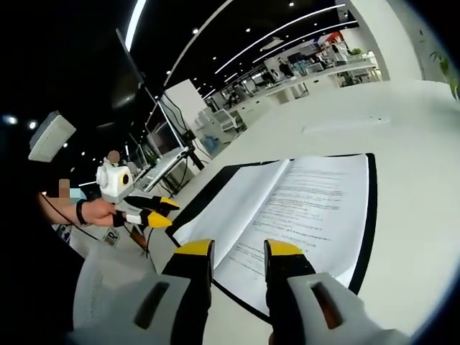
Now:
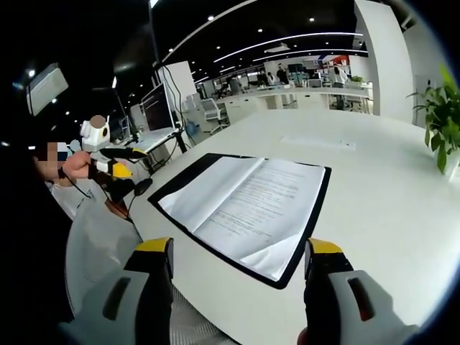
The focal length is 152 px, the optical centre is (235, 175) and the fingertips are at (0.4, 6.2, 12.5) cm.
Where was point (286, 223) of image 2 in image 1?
[335, 249]
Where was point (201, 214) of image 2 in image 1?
[220, 248]
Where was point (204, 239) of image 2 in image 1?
[225, 285]
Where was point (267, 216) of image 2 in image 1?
[306, 245]
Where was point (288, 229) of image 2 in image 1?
[340, 259]
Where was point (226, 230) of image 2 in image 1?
[250, 272]
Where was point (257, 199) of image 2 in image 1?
[289, 220]
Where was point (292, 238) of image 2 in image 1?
[348, 271]
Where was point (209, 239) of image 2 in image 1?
[231, 284]
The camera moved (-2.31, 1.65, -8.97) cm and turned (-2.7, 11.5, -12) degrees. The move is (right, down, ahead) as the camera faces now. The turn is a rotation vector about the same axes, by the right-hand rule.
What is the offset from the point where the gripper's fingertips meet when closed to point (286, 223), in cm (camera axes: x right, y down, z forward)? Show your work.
In image 1: (335, 249)
Lens distortion: too large to triangulate
Depth ≈ 24.5 cm
Right of the camera ≈ 8.8 cm
Down from the camera ≈ 8.2 cm
From the fingertips = (right, down, depth) - fingertips = (8.8, 8.2, 24.5) - (0.4, 6.2, 12.5) = (8.4, 2.0, 12.0) cm
Between the fingers? no
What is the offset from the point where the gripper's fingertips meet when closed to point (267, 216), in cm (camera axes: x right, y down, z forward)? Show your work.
In image 1: (306, 245)
Lens distortion: too large to triangulate
Depth ≈ 27.0 cm
Right of the camera ≈ 5.9 cm
Down from the camera ≈ 7.6 cm
From the fingertips = (right, down, depth) - fingertips = (5.9, 7.6, 27.0) - (0.4, 6.2, 12.5) = (5.5, 1.4, 14.5) cm
Between the fingers? no
